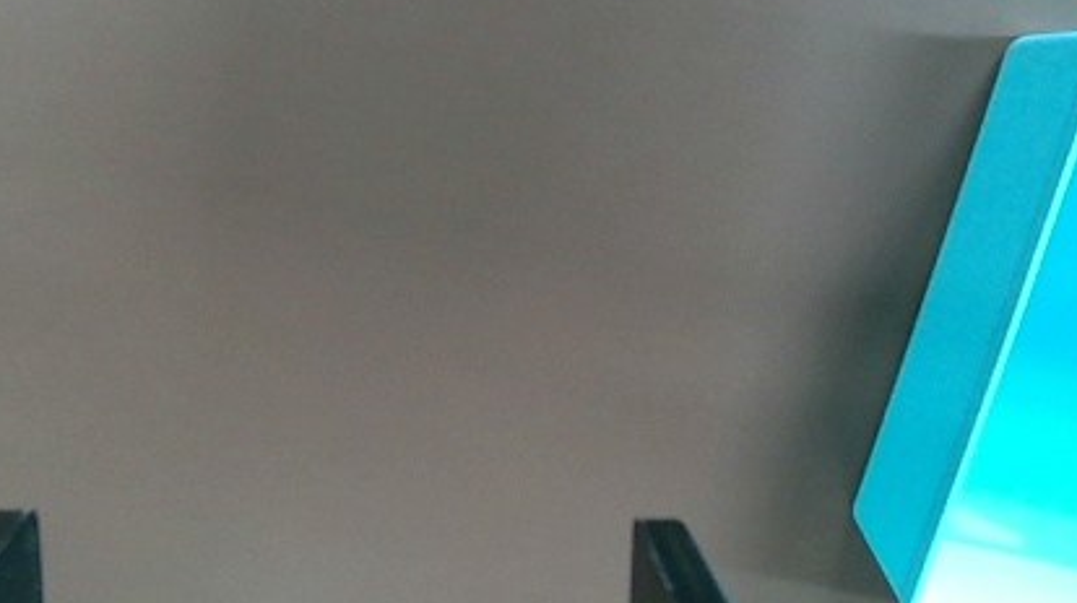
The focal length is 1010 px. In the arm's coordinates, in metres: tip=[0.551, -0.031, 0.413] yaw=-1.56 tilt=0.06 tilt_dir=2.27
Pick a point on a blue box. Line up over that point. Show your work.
Blue box: pixel (966, 375)
Going straight down, the gripper lands at: (418, 165)
Error right in the picture ≈ 0.277 m
Error up in the picture ≈ -0.098 m
Picture right, in the arm's axes = (cos(yaw), sin(yaw)) = (cos(-1.56), sin(-1.56)) = (0.011, -1.000)
Picture up, in the arm's axes = (-sin(yaw), cos(yaw)) = (1.000, 0.011)
Move = error right × picture right + error up × picture up = 0.277 × (0.011, -1.000) + (-0.098) × (1.000, 0.011) = (-0.095, -0.278) m
Goal = tip + move = (0.551, -0.031) + (-0.095, -0.278) = (0.456, -0.309) m
Length of the move = √((-0.095)² + (-0.278)²) = 0.294 m
Lined up already (within 0.02 m)? 0.294 ≥ 0.02, so no
